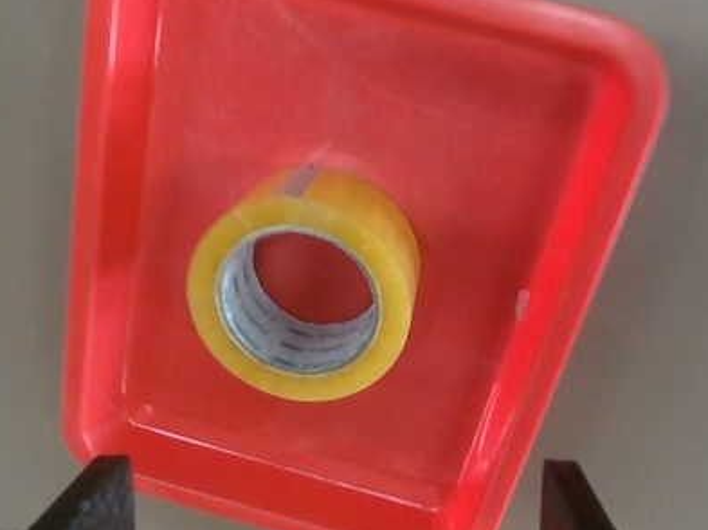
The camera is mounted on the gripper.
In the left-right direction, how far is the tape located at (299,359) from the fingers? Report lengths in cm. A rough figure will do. That's 3cm left.
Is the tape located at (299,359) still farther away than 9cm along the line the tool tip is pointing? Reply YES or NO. YES.
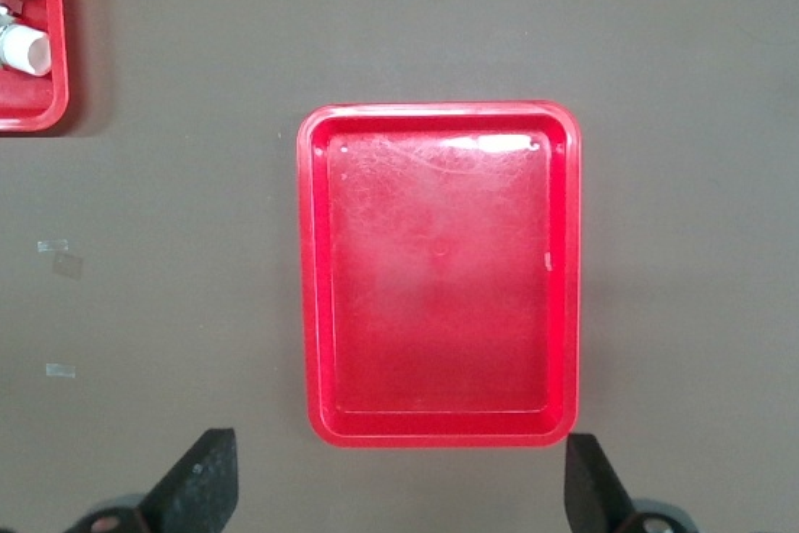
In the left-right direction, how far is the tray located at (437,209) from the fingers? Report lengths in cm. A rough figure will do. That's 1cm right.
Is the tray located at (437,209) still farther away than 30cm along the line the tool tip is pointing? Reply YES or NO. YES.
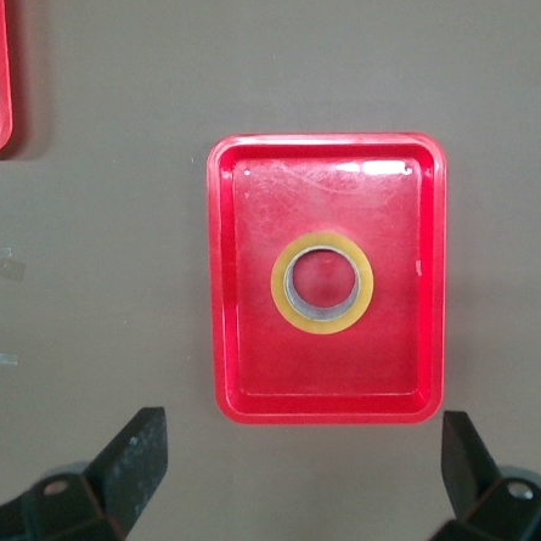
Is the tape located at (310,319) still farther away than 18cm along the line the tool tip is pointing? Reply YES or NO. YES.
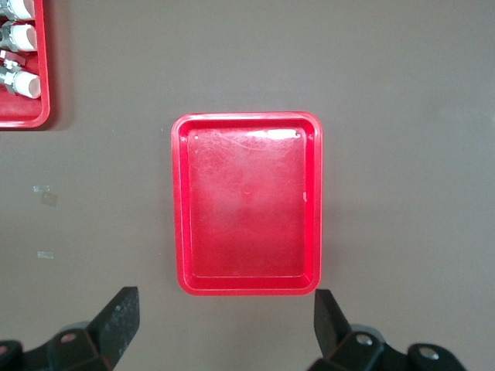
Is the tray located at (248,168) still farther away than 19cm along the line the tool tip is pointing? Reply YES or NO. YES.
